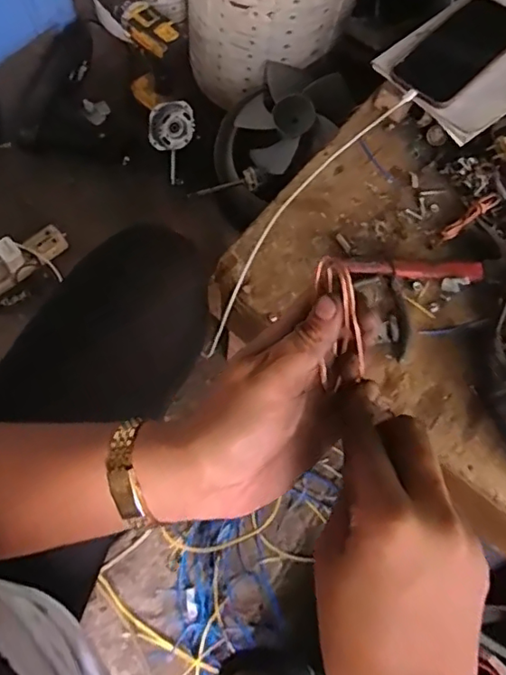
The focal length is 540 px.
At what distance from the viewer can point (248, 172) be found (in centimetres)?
81.9

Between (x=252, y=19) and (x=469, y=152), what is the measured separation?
0.384 meters

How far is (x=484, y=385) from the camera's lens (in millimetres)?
505

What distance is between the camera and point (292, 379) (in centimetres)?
26.8

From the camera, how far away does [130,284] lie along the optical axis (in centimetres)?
56.3

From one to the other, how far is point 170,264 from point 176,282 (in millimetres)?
24

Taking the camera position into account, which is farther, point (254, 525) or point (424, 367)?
point (254, 525)

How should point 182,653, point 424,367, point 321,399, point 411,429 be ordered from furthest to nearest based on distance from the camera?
point 182,653 → point 424,367 → point 321,399 → point 411,429

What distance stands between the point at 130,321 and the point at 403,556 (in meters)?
0.409

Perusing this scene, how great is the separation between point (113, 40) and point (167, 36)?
0.336 metres

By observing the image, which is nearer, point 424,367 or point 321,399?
point 321,399

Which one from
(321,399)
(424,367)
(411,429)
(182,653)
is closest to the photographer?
(411,429)

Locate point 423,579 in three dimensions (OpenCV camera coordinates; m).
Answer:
(0.066, 0.090, 0.242)

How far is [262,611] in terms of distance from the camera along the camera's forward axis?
2.511 feet

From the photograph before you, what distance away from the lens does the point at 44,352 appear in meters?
0.560

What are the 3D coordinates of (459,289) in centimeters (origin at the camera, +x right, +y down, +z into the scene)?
(20.6, -5.4, 55.0)

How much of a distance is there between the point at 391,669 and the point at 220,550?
576 mm

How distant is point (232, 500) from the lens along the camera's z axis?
284 millimetres

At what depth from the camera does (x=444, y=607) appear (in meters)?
0.248

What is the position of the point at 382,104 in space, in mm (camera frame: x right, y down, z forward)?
(155, -279, 603)

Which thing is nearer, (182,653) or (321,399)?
(321,399)

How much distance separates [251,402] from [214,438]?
24 millimetres

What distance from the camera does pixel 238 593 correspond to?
2.524 ft
